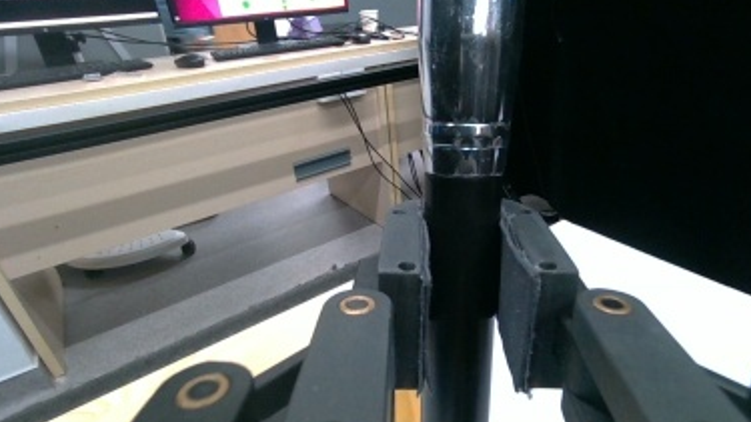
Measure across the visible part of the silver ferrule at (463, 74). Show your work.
True size ~ 1.9 cm
Edge pixels: (421, 74), (515, 74)
Size in pixels = 515 - 421 = 94 px
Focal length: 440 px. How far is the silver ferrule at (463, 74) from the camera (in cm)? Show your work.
Depth = focal length * true size / size in pixels = 440 * 1.9 / 94 = 8.9 cm
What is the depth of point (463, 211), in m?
0.09
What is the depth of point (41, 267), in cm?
111.3
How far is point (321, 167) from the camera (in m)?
1.50
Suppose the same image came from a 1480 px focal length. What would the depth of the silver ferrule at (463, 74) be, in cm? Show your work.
Depth = focal length * true size / size in pixels = 1480 * 1.9 / 94 = 29.9 cm
